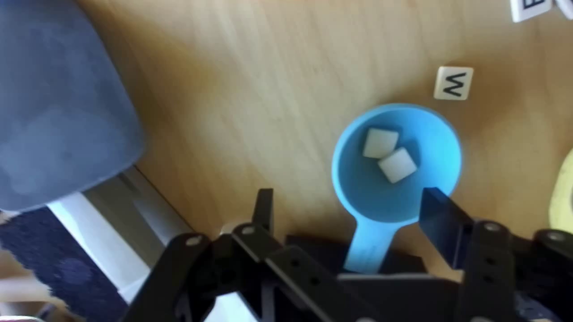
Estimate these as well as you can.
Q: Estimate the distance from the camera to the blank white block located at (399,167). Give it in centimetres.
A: 20.5 cm
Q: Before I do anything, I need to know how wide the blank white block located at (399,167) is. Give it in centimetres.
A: 1.9 cm
